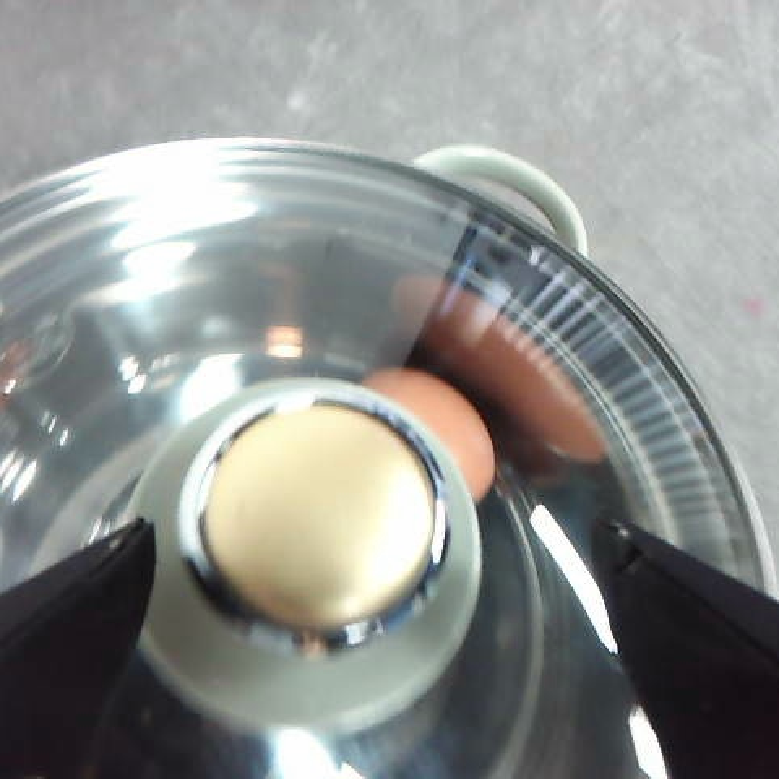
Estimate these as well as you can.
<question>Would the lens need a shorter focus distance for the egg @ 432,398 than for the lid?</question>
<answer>no</answer>
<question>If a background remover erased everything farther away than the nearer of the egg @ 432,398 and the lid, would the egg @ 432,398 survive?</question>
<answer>no</answer>
